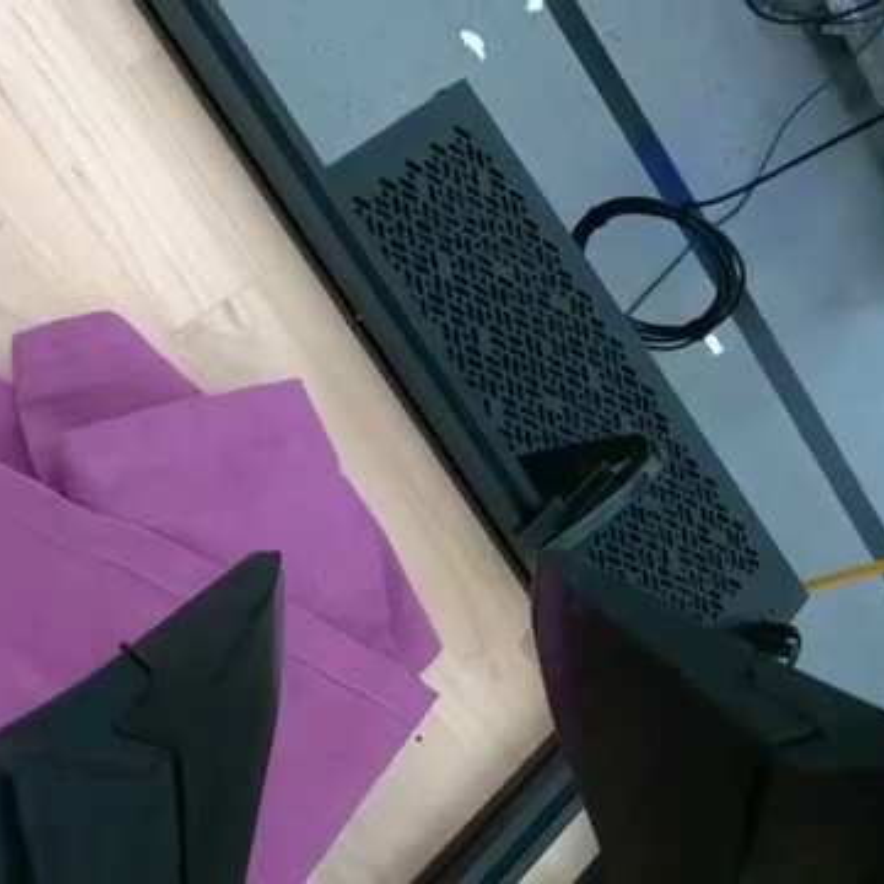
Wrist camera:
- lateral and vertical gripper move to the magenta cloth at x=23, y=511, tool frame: left by 10.2 centimeters; down by 4.4 centimeters
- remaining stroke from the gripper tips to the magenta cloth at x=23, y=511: 11.7 centimeters
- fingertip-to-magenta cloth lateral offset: left by 10.2 centimeters
